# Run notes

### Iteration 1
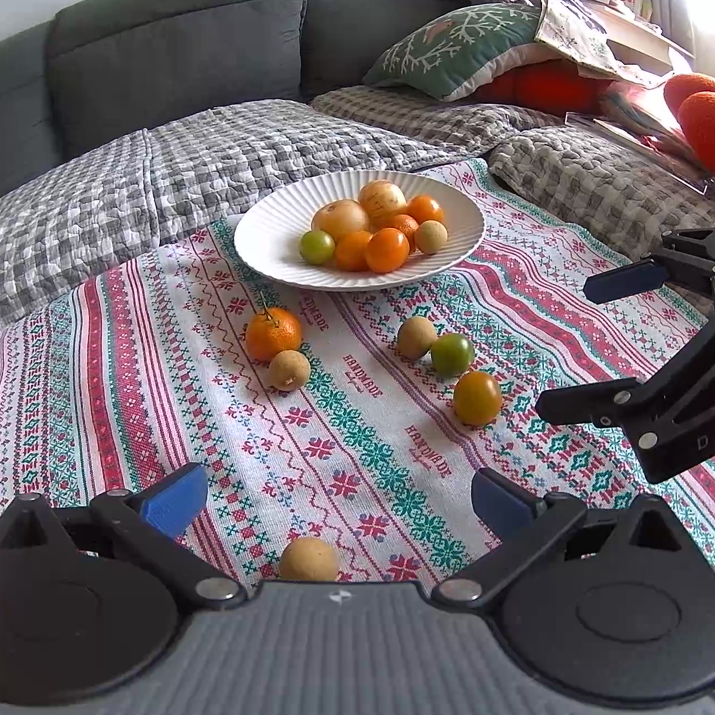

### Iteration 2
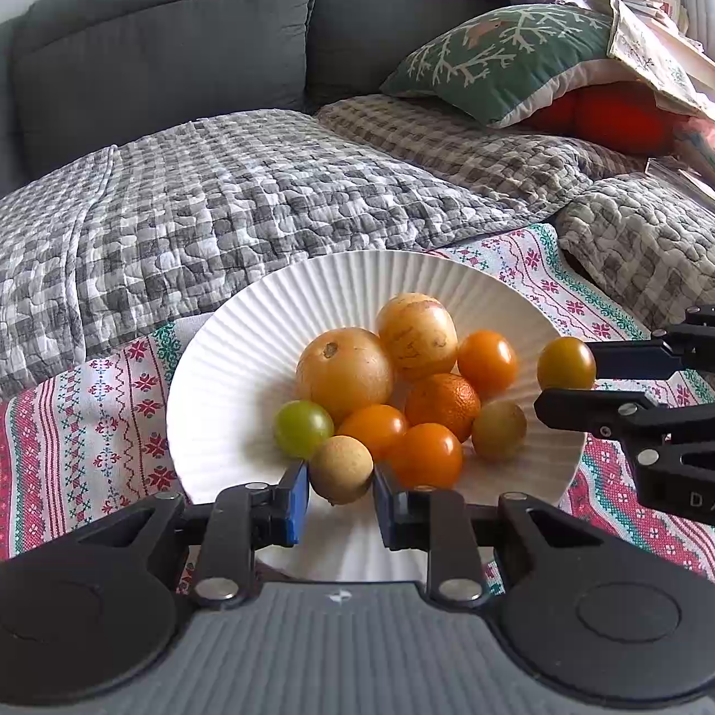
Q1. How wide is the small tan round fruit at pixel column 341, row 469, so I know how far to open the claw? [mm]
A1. 23 mm

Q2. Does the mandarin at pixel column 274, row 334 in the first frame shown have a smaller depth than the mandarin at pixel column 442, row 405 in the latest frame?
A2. nope

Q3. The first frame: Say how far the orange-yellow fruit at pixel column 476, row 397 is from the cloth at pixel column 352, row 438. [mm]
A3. 74 mm

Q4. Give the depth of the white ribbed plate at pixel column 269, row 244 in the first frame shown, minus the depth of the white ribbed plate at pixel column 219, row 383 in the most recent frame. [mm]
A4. 123 mm

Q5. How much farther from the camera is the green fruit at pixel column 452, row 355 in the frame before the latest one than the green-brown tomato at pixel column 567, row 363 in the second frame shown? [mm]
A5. 89 mm

